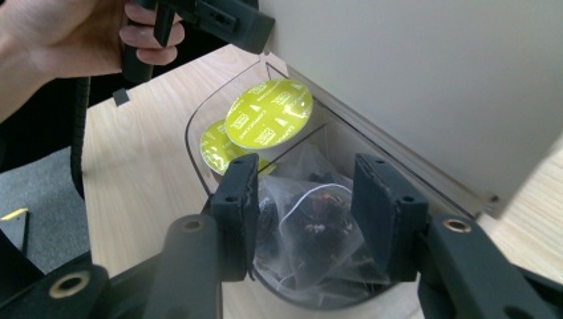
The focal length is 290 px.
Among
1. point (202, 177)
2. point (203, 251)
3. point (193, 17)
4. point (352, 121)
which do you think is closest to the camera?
point (203, 251)

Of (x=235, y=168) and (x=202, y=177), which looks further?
(x=202, y=177)

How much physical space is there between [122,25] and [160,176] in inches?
6.01

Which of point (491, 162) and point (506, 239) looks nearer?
point (491, 162)

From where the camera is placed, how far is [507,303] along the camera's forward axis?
4.8cm

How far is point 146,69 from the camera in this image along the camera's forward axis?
239 millimetres

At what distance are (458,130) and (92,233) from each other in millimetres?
314

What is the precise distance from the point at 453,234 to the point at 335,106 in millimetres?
96

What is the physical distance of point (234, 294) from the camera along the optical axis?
213mm

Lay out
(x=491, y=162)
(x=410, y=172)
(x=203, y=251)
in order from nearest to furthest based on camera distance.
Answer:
(x=203, y=251) → (x=491, y=162) → (x=410, y=172)

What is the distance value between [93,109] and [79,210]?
41.45 inches

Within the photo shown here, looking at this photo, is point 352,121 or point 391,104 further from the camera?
point 352,121

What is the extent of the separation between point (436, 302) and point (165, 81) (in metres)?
0.472

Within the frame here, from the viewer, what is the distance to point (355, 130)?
5.73 inches

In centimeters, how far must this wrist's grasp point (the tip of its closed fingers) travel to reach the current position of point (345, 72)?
5.3

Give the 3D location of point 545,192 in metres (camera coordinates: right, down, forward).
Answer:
(0.204, 0.025, 0.222)

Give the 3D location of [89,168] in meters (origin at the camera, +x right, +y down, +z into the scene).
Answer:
(-0.231, 0.011, 0.346)

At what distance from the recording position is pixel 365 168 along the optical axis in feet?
0.307

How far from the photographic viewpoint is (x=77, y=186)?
1.137ft

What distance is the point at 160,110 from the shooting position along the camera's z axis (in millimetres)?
401

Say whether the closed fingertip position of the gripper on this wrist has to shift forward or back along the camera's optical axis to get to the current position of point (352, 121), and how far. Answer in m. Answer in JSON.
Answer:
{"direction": "forward", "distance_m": 0.029}

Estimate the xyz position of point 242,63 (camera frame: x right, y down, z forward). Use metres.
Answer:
(-0.060, -0.150, 0.451)

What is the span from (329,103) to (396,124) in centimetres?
4.6

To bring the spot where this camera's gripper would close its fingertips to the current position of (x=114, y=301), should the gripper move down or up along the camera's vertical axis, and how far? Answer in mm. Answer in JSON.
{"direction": "down", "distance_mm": 23}

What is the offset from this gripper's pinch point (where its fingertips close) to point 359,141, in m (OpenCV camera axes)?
(0.032, -0.016, 0.037)

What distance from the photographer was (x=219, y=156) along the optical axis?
17.9 centimetres

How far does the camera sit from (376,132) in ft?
0.424
